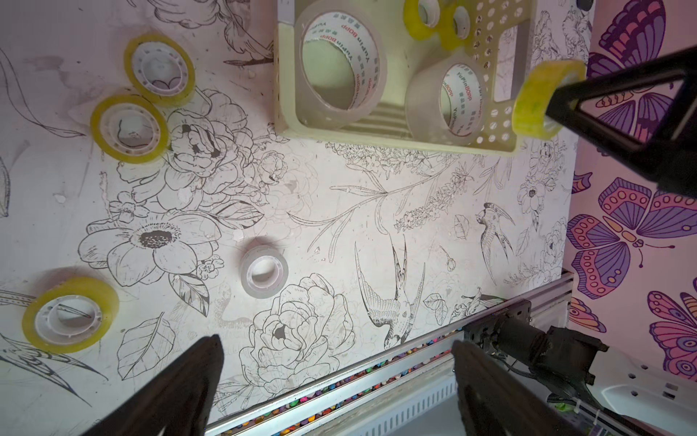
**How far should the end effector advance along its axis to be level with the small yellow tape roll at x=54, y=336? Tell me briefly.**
2.4 in forward.

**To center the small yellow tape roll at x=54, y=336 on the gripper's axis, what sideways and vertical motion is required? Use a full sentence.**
It's 8.3 in to the left and 2.8 in down in the gripper's frame.

